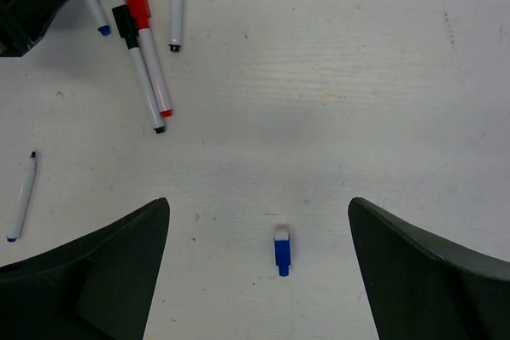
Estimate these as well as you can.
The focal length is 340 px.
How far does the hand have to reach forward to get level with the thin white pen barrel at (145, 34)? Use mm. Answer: 159mm or so.
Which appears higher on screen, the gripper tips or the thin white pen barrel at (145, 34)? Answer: The thin white pen barrel at (145, 34) is higher in the picture.
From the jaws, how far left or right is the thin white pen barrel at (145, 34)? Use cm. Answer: 9.1cm left.
